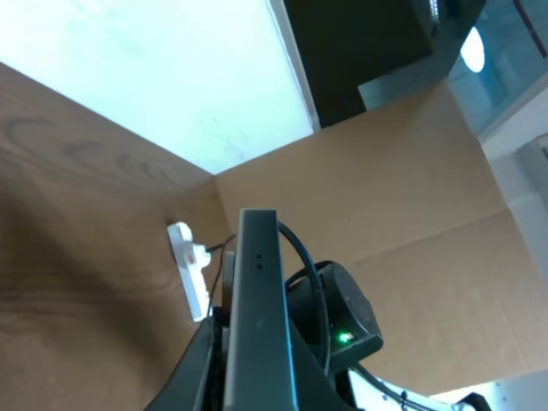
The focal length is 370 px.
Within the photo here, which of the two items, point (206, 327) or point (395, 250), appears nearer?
point (206, 327)

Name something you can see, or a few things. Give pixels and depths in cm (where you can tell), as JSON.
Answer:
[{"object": "phone", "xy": [259, 298]}, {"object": "power strip", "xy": [191, 268], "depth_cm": 74.8}]

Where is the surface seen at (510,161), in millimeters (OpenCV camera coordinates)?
(1916, -356, 3062)

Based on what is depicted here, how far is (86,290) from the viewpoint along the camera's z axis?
1.589ft

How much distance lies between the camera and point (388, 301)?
103.1 centimetres

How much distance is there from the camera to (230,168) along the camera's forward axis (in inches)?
47.84

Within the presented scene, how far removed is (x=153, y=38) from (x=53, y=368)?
456 millimetres

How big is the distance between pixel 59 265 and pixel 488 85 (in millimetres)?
3509

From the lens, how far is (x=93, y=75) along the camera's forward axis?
0.57 m

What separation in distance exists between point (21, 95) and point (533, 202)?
345.6 cm

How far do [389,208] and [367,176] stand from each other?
11.3 centimetres

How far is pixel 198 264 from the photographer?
2.423 ft

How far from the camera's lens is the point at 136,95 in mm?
660

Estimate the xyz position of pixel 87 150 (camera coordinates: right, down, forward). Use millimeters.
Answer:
(-310, -92, 602)

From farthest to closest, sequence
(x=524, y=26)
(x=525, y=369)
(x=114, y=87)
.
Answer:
(x=524, y=26), (x=525, y=369), (x=114, y=87)

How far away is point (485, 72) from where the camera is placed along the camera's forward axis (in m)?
3.14

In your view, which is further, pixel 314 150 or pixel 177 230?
pixel 314 150

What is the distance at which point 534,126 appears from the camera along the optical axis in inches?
100.65
